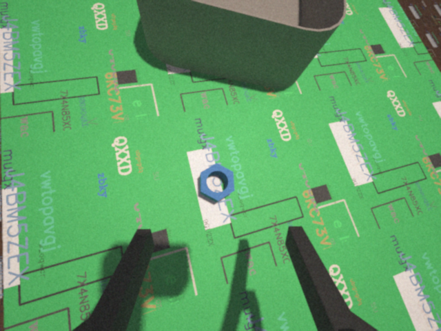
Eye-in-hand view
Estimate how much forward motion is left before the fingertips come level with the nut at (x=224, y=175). 0.081 m.
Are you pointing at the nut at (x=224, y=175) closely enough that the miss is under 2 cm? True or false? True.
